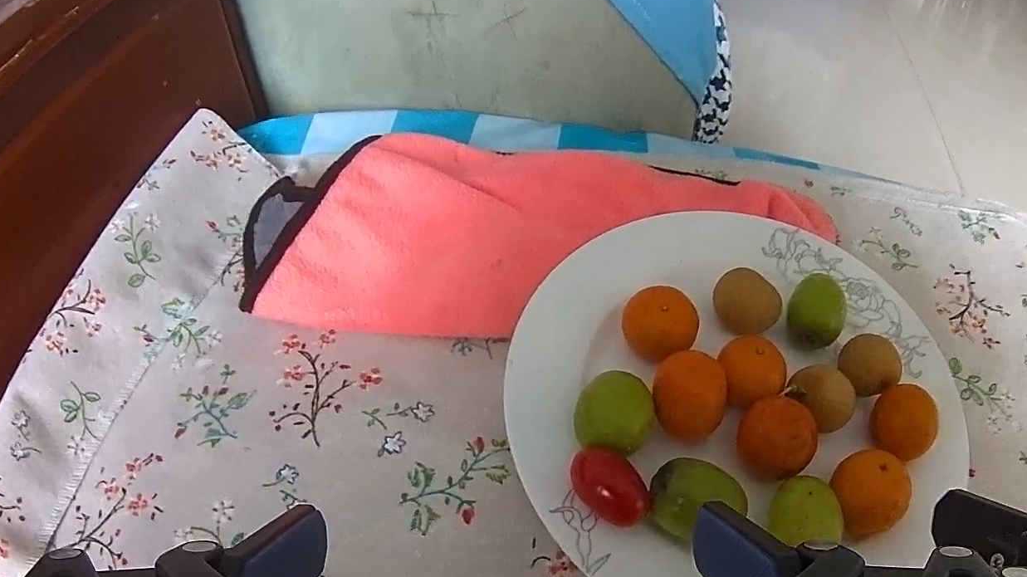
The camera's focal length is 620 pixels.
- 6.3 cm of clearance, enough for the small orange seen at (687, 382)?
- yes
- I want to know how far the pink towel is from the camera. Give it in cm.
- around 27.9 cm
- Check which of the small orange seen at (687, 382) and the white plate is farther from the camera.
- the white plate
